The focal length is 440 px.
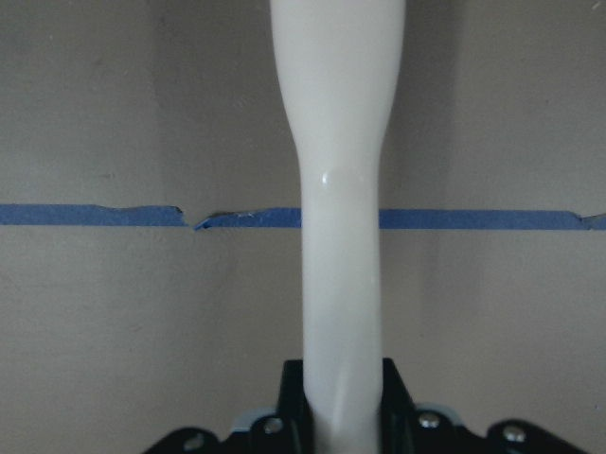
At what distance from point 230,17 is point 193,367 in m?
0.168

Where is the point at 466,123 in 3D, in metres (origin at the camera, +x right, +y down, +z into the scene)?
(0.071, -0.046, 0.193)

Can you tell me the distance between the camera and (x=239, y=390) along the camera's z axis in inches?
9.28

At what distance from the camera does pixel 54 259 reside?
0.673ft

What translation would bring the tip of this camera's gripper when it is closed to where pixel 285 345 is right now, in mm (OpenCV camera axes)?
(-22, 3, 68)

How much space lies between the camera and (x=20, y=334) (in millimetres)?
217

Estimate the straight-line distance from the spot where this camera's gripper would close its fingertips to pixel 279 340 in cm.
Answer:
7.1

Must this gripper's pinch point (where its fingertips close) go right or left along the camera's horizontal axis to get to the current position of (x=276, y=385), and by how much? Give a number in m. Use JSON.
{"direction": "left", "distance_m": 0.027}

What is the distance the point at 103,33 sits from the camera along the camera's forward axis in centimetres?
17.4

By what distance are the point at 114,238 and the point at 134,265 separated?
0.62 inches

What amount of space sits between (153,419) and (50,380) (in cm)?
5.7

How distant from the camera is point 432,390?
24.2 cm

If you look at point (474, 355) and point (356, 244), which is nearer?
point (356, 244)

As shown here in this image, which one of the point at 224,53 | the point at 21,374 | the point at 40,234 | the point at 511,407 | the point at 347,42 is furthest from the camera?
the point at 511,407

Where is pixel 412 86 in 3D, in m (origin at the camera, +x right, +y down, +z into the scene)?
(0.046, -0.060, 0.186)

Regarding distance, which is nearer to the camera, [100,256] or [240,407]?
[100,256]

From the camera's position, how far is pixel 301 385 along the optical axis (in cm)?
13.8

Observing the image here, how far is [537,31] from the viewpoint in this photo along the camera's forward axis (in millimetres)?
182

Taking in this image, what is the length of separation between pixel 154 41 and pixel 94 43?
0.079 feet

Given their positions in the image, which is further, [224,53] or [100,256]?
[100,256]

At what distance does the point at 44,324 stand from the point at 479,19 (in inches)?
9.58

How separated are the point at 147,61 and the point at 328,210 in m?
0.105

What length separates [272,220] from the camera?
0.204 m

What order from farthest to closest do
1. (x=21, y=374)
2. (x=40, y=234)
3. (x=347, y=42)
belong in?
1. (x=21, y=374)
2. (x=40, y=234)
3. (x=347, y=42)

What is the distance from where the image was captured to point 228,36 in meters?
0.177

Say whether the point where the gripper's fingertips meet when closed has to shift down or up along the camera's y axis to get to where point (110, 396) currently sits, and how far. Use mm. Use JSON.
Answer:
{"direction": "down", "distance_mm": 32}

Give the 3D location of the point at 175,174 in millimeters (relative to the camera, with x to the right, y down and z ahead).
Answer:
(-57, -24, 195)
